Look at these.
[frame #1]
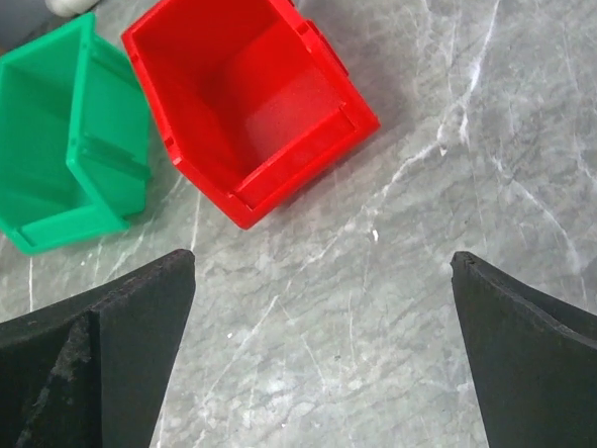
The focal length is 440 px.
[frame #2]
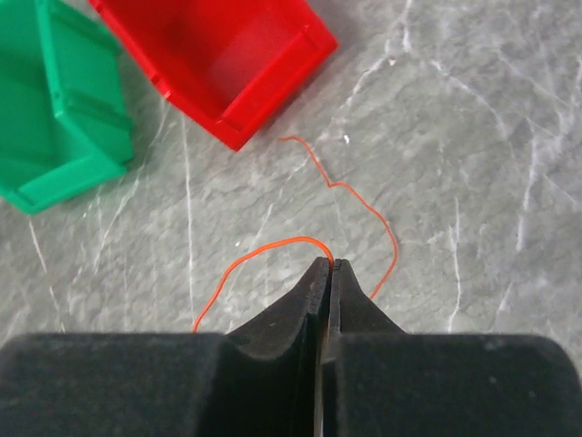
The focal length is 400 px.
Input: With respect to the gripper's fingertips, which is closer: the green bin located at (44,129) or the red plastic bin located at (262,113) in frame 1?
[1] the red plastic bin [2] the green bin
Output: 1
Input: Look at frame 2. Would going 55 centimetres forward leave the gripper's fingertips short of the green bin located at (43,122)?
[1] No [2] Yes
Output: 1
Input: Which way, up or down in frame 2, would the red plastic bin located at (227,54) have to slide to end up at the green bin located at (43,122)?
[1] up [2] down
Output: 2
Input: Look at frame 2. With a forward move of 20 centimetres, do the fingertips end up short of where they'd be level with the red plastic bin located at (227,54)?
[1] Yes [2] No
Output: 1
